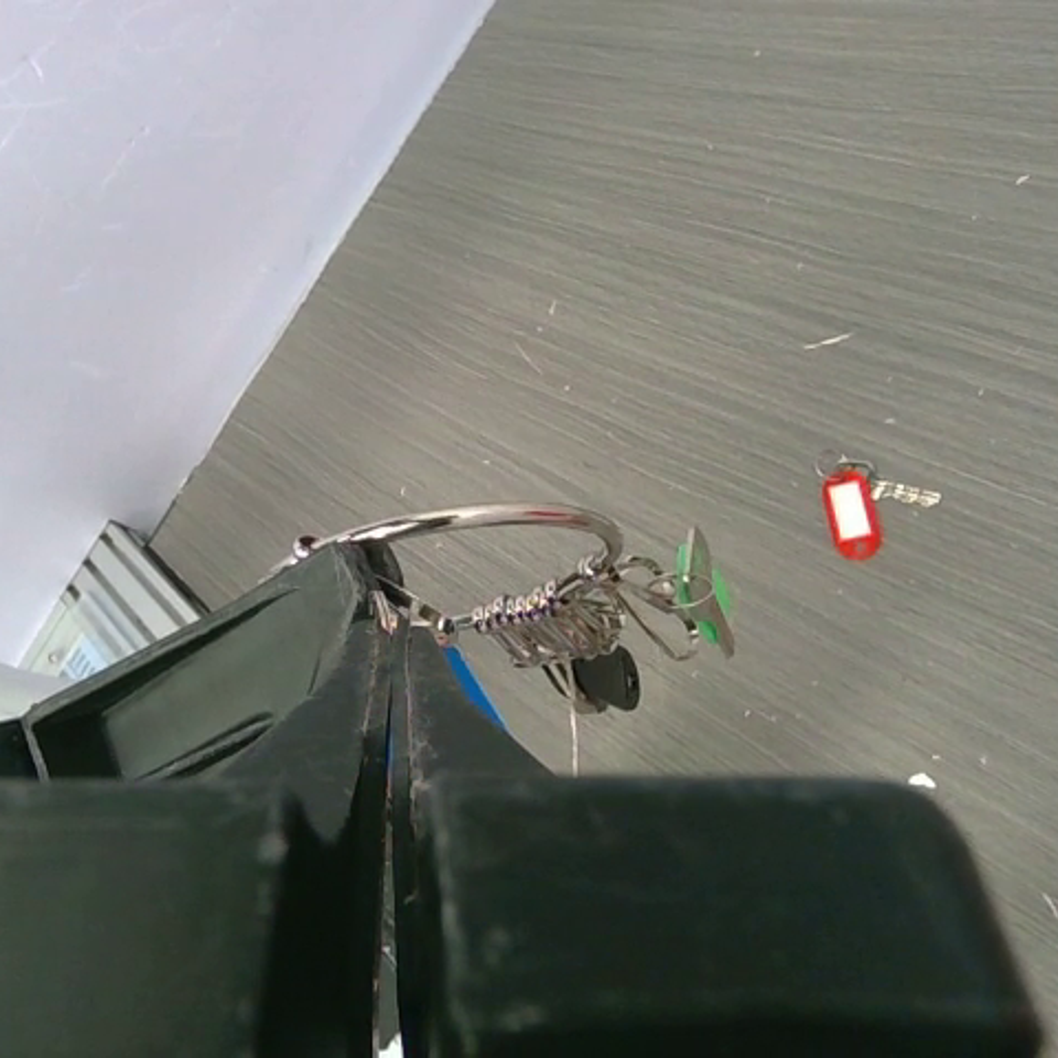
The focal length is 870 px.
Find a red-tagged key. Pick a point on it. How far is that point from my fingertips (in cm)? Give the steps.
Where the fingertips would meet: pixel (392, 642), depth ≈ 14.9 cm
Red-tagged key: pixel (849, 505), depth ≈ 44.8 cm
Ahead = object depth - fingertip depth = 44.8 - 14.9 = 29.9 cm
Right of the fingertips ≈ 23.4 cm
Down from the fingertips ≈ -3.5 cm
Total distance = √(ahead² + right² + down²) = √(29.9² + 23.4² + (-3.5)²) = 38.1 cm
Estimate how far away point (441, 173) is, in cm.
71.7
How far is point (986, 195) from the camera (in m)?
0.463
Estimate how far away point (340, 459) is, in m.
0.678
